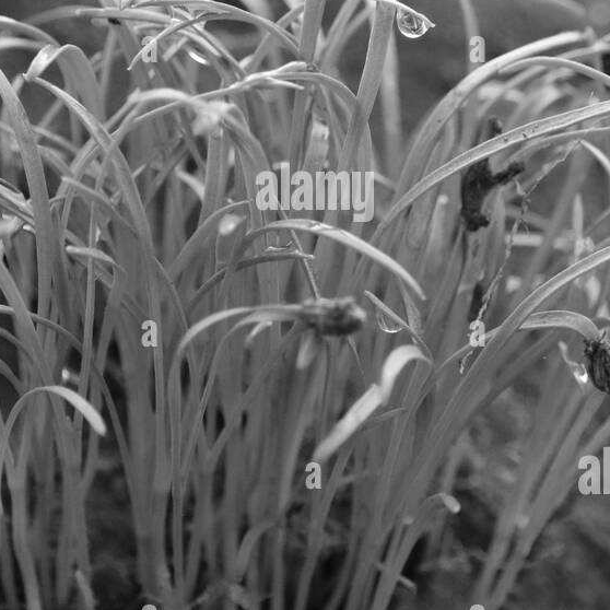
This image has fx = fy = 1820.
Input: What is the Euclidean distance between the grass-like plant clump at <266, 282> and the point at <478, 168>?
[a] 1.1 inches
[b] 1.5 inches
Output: [a]
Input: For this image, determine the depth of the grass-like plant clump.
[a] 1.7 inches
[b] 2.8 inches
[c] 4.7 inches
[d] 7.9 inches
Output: [d]
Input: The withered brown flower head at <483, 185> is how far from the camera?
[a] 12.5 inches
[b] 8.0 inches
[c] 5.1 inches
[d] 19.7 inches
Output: [b]
